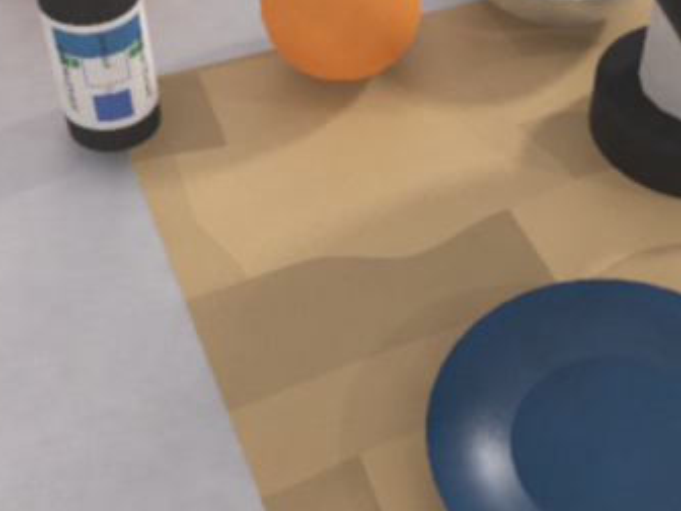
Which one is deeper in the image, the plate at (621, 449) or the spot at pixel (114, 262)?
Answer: the spot at pixel (114, 262)
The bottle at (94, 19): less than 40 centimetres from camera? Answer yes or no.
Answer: no
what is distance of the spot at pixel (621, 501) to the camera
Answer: approx. 49.1 centimetres
